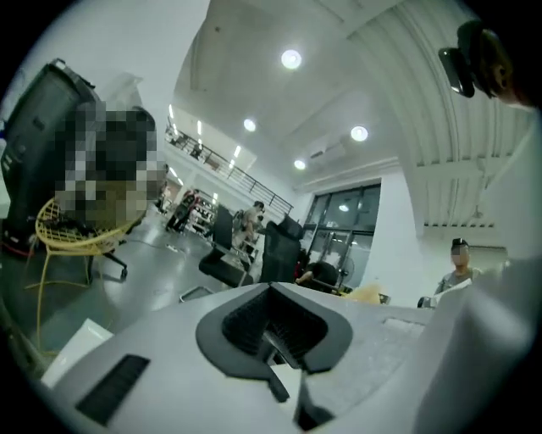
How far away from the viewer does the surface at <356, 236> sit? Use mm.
3508 millimetres
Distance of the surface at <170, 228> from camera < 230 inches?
yes
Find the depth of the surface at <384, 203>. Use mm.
2836 millimetres
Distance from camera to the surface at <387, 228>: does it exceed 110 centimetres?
yes
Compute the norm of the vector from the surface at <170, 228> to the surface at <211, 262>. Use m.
2.868 metres
